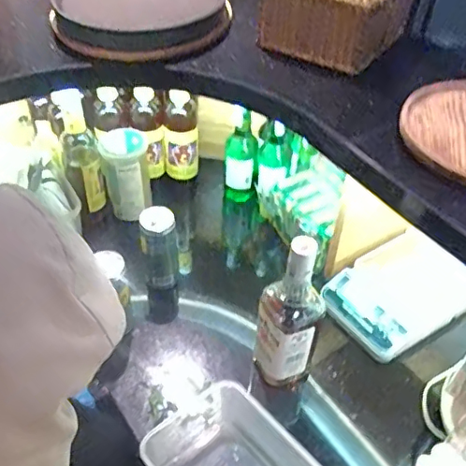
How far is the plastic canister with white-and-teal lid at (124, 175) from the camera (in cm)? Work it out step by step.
Endpoints: (119, 128), (137, 221)
Actual size ≈ 17.9 cm
Size in the image = √((137 - 119)² + (221 - 128)²) = 95 px
Focal length ≈ 560 px
Depth = focal length · actual size / size in the image = 560 · 17.9 / 95 = 105.5 cm
